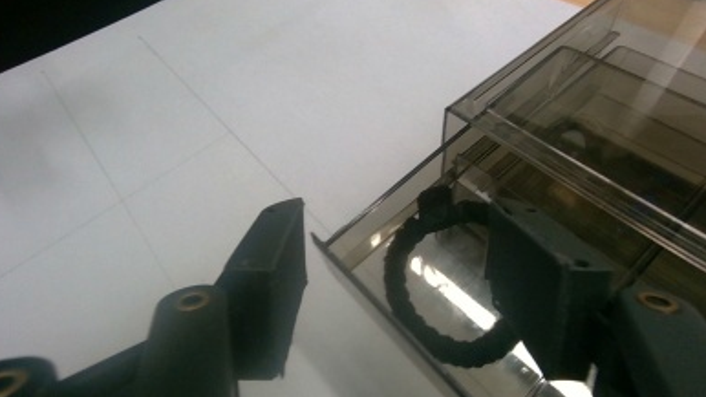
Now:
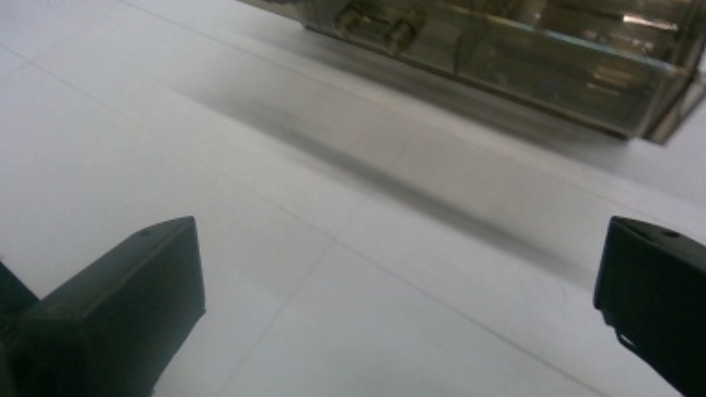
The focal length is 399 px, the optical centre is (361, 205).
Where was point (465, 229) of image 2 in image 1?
out of view
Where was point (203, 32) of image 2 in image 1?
[311, 208]
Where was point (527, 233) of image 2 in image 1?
out of view
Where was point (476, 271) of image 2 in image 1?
out of view
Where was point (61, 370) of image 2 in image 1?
on the gripper
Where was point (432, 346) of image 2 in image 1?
out of view
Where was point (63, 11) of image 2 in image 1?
[169, 132]
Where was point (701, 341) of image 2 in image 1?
on the gripper
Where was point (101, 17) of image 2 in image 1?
[205, 151]
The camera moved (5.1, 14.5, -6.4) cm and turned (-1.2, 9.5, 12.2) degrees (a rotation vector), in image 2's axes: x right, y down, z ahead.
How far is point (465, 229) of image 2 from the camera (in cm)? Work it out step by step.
Same point in image 1: out of view, so can't triangulate
Depth by eye ≈ 20.4 cm
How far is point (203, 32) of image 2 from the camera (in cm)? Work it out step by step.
Same point in image 1: (311, 208)
Lens distortion: small
Without the rotation = (311, 208) rotated by (1.2, -9.5, -12.2) degrees = (243, 218)
Parallax in y = 218 - 32 = 186 px
Pixels from centre = 218 - 205 = 13 px
Depth = (focal length · move down - pixels from centre · move ahead) / parallax = (399 · 14.5 - 13 · (-6.4)) / 186 = (5785.5 - (-83.2)) / 186 = 5868.7 / 186 = 31.6 cm
